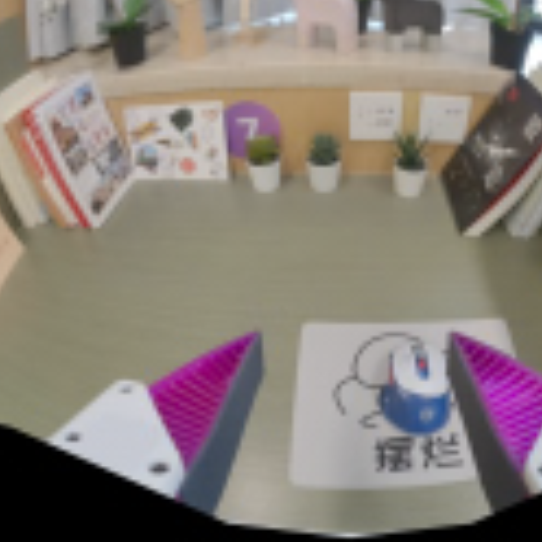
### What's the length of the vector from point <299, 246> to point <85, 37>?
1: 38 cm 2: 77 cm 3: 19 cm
2

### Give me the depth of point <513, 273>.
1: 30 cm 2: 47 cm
2

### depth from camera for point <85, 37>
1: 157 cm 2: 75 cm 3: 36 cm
2

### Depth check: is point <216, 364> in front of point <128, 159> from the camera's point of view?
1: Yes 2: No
1

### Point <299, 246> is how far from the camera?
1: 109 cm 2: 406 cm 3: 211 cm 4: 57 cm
4

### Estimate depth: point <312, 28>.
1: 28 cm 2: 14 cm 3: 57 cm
3

